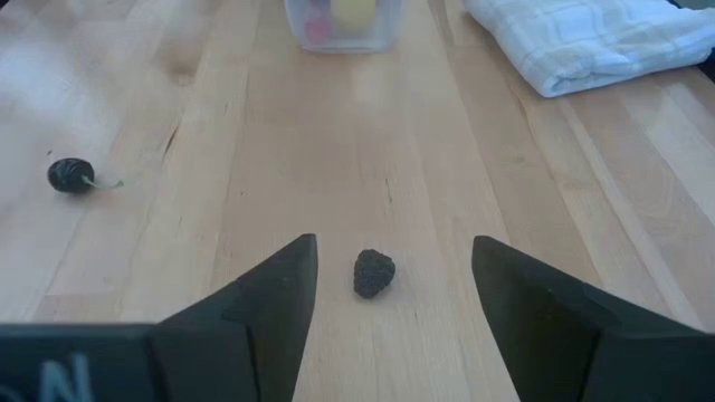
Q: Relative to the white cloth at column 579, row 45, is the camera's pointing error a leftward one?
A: yes
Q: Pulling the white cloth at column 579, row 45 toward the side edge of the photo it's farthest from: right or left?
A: left
